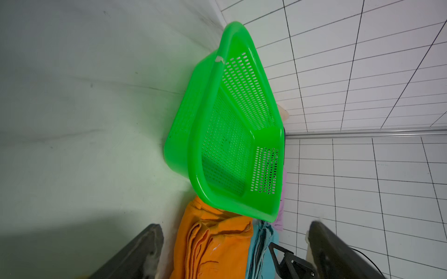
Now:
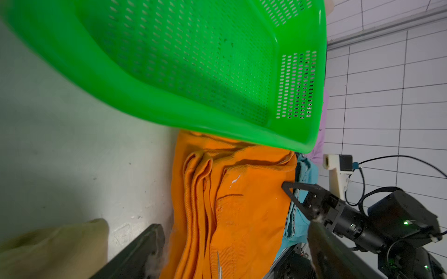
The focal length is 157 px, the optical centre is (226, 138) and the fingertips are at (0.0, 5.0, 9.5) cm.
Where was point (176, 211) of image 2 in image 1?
[176, 270]
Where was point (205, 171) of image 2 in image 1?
[203, 238]
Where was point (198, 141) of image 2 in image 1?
[199, 213]
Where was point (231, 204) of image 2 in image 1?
[209, 270]
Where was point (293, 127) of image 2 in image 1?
[261, 200]
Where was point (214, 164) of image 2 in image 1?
[208, 233]
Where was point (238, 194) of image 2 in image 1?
[215, 261]
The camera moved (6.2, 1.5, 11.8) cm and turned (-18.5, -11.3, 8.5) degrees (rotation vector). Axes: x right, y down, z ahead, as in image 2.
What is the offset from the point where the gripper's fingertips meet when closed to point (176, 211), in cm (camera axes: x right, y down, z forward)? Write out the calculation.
Match in image 1: (176, 270)
Lens distortion: small
With the camera's turn undone = (176, 270) rotated by (18.5, 11.3, -8.5) degrees = (227, 200)
Parallax in x = 227 − 176 = 51 px
Pixels from centre = 227 − 226 = 1 px
Depth = (focal length × move right − pixels from centre × move ahead) ÷ parallax = (157 × 6.2 − 1 × 11.8) ÷ 51 = (973.4 − 11.8) ÷ 51 = 961.6 ÷ 51 = 18.9 cm
Right of the camera ≈ -5.9 cm
Down from the camera ≈ 8.2 cm
Offset = (right, down, depth) − fingertips = (-5.9, 8.2, 18.9) − (0.0, 5.0, 9.5) = (-5.9, 3.2, 9.4) cm
Between the fingers? no
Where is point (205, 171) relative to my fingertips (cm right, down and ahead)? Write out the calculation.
Match in image 1: (203, 238)
Lens distortion: small
With the camera's turn undone = (203, 238) rotated by (18.5, 11.3, -8.5) degrees = (245, 177)
Parallax in x = 245 − 205 = 40 px
Pixels from centre = 245 − 226 = 19 px
Depth = (focal length × move right − pixels from centre × move ahead) ÷ parallax = (157 × 6.2 − 19 × 11.8) ÷ 40 = (973.4 − 224.2) ÷ 40 = 749.2 ÷ 40 = 18.7 cm
Right of the camera ≈ -2.4 cm
Down from the camera ≈ 3.6 cm
Offset = (right, down, depth) − fingertips = (-2.4, 3.6, 18.7) − (0.0, 5.0, 9.5) = (-2.4, -1.4, 9.2) cm
Between the fingers? no
